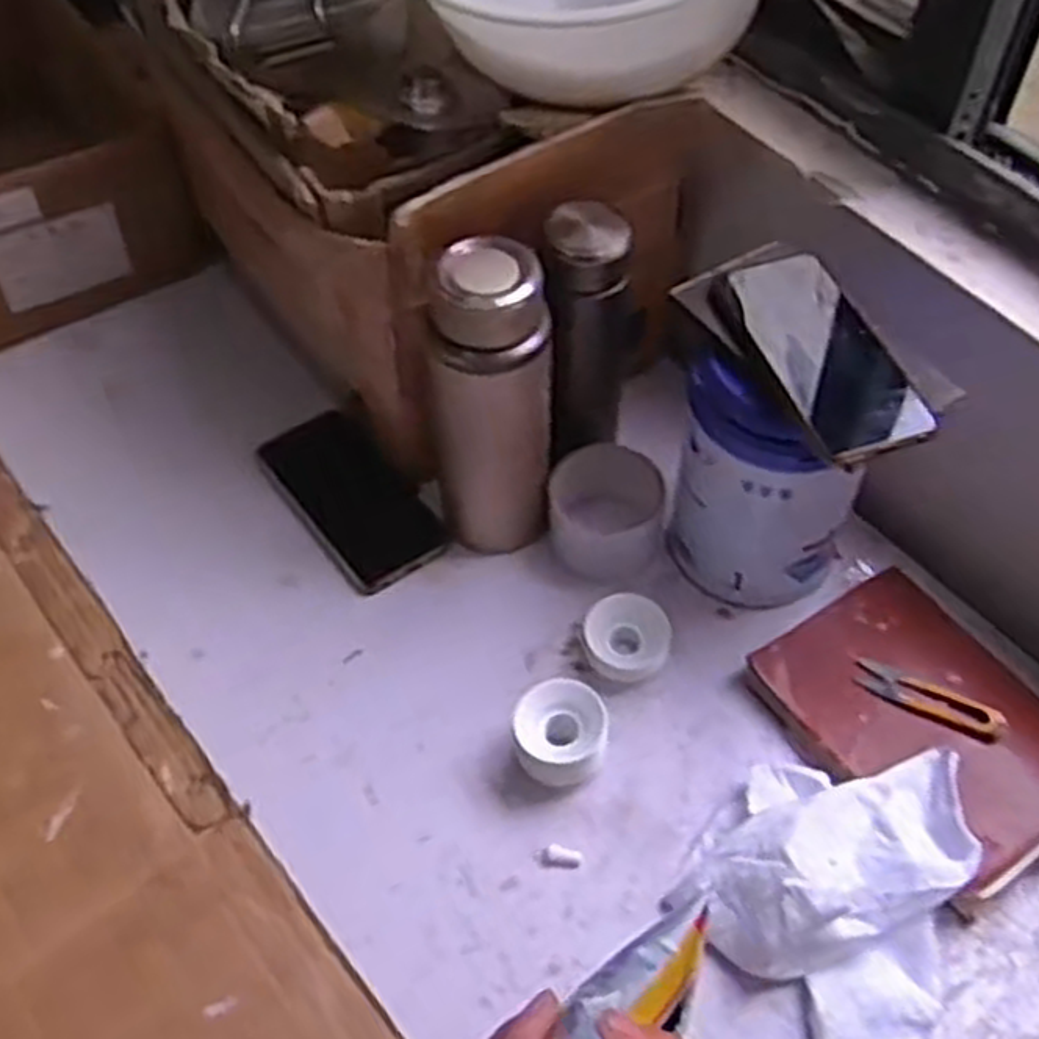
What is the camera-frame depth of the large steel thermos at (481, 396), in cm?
76.5
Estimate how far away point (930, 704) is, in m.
0.74
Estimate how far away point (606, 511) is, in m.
0.79
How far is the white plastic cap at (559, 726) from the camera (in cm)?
73.0
